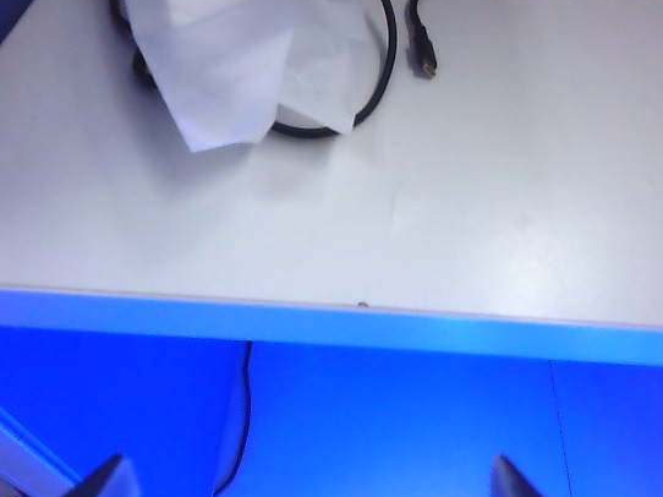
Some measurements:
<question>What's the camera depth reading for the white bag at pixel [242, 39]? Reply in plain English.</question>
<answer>20.7 centimeters from the camera.</answer>
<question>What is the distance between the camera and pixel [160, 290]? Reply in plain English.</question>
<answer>Somewhere near 18.4 centimeters.</answer>
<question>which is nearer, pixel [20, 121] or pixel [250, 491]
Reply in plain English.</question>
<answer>Pixel [20, 121] is closest.</answer>
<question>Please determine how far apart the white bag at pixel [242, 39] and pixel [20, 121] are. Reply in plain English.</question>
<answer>About 9.9 centimeters apart.</answer>
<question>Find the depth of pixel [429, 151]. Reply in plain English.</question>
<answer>22.5 centimeters from the camera.</answer>
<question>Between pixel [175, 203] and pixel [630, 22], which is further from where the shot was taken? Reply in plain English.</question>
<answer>The more distant is pixel [630, 22].</answer>
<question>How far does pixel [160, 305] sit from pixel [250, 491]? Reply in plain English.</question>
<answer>I get 71.2 centimeters.</answer>
